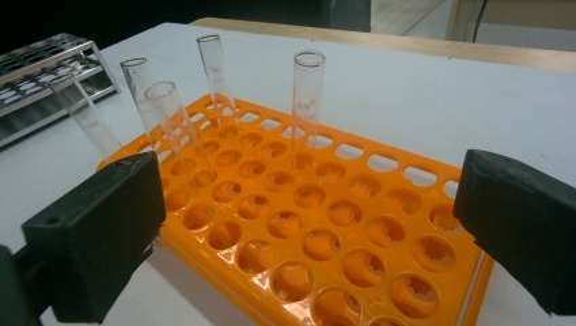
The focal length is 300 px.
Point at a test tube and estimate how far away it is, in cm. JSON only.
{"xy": [72, 98], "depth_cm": 17.5}
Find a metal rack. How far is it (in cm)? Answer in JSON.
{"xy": [64, 53], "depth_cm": 35.9}
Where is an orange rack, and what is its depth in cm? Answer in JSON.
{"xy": [333, 243], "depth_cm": 14.6}
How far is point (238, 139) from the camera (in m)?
0.216
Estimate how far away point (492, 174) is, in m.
0.071
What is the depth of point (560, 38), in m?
1.620
